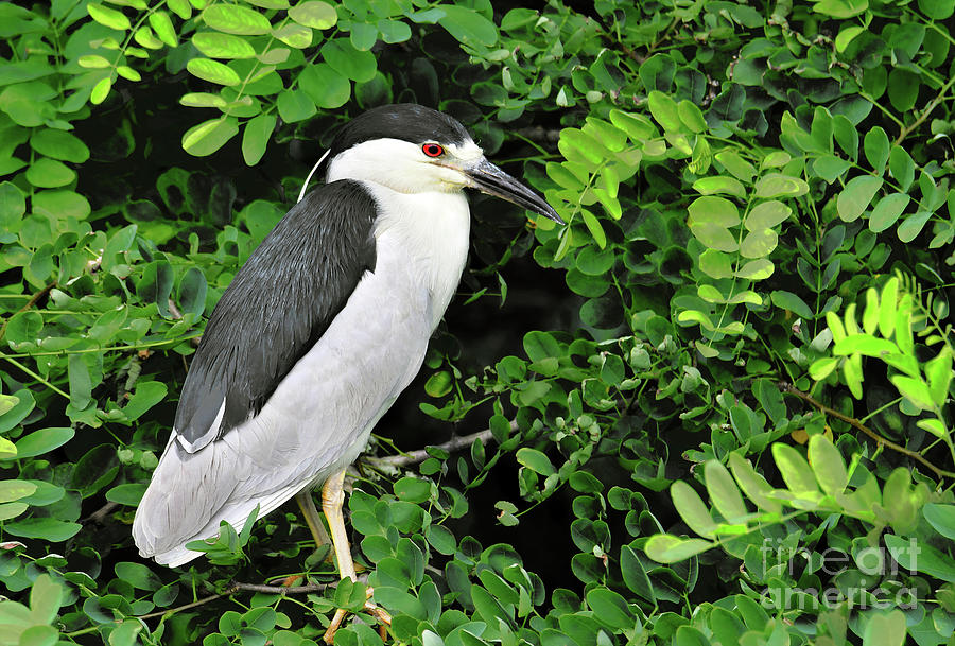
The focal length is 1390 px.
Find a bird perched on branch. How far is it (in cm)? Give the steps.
Location: (320, 330)
Edges: (171, 565), (454, 120)
Apparent span = sqrt((454 - 171)^2 + (565 - 120)^2) = 527 px
True span ≈ 38.0 cm
Distance from the camera = focal length * true span / apparent span = 1390 * 38.0 / 527 = 100.2 cm
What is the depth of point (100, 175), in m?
1.120
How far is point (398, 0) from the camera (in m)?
0.978
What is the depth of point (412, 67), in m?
1.070
